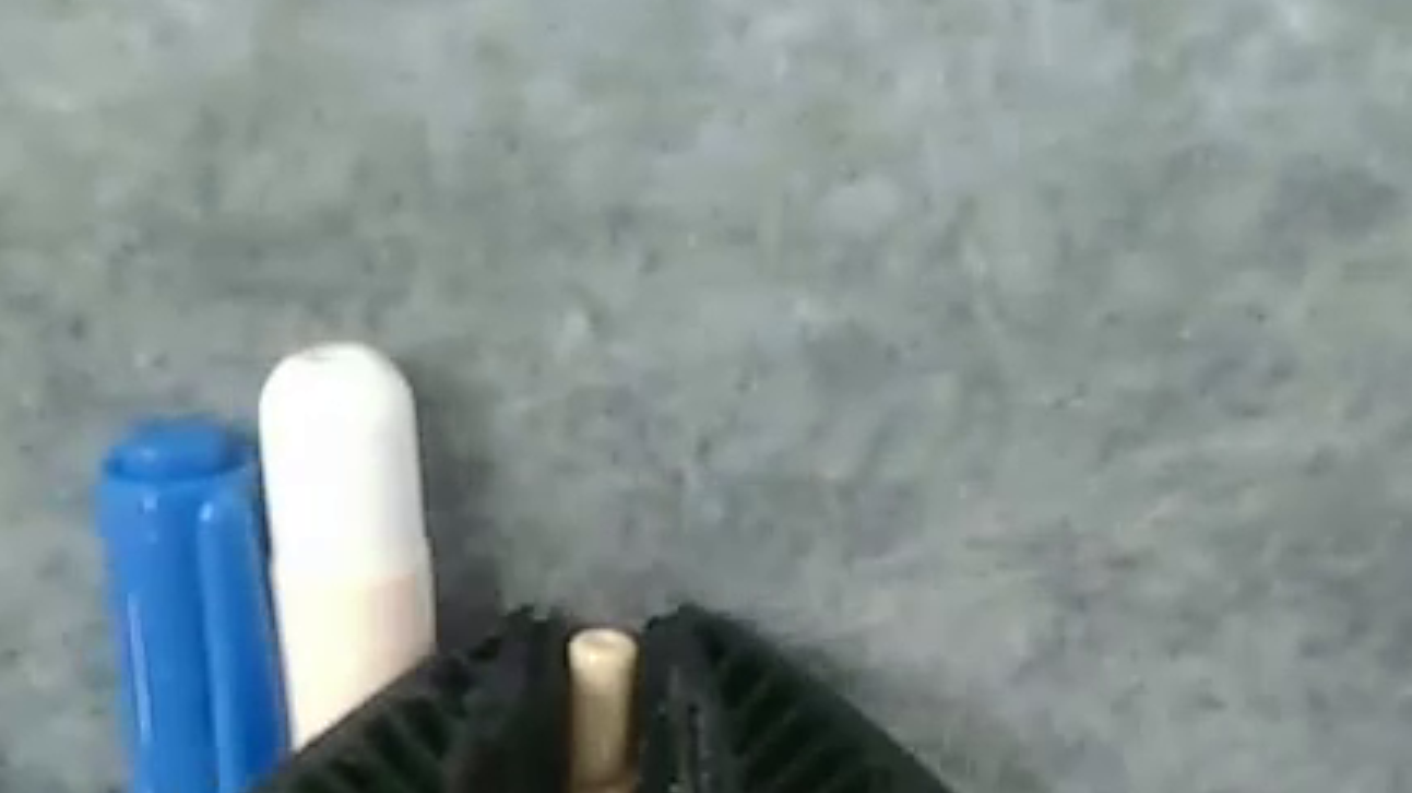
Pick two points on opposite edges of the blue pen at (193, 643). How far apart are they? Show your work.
Real span ≈ 1.1 cm
Opposite edges: (121, 652), (274, 635)
Span in pixels = sqrt((274 - 121)^2 + (652 - 635)^2) = 154 px
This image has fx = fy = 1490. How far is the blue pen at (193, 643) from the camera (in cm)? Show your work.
Depth = focal length * real span / span in pixels = 1490 * 1.1 / 154 = 10.6 cm
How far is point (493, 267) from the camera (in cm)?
10.8
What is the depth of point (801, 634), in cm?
11.5
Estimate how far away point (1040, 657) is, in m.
0.113
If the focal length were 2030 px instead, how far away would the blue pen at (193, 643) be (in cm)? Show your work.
Depth = focal length * real span / span in pixels = 2030 * 1.1 / 154 = 14.5 cm
